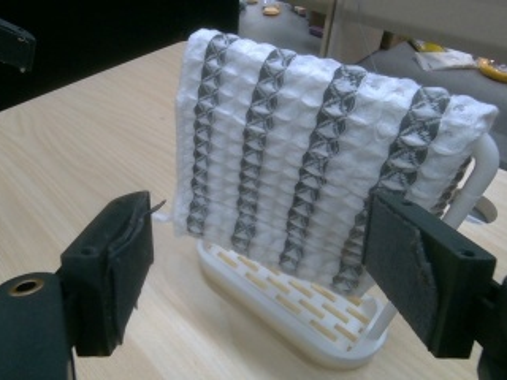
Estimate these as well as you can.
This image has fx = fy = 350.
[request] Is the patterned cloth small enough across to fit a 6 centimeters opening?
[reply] No
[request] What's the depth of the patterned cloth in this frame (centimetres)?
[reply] Around 15.8 centimeters
